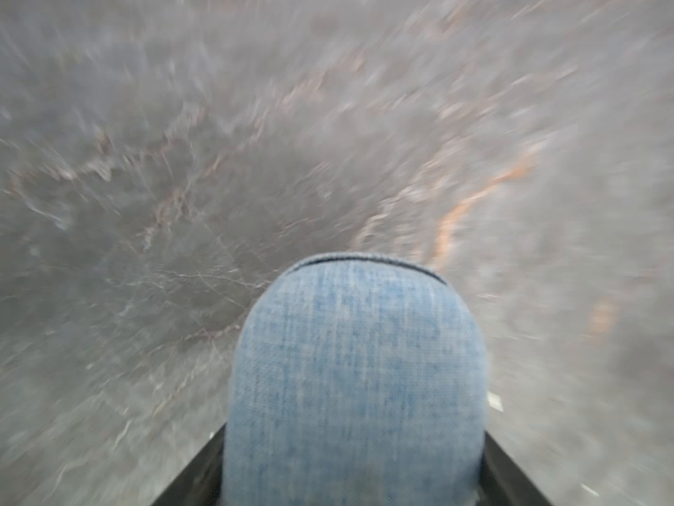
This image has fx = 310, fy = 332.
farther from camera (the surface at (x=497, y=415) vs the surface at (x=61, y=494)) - The surface at (x=497, y=415).
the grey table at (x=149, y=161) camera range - 14.3 cm.
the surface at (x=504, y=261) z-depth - 17.3 cm.
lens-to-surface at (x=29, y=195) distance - 13.4 cm.
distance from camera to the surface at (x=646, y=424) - 18.6 cm.
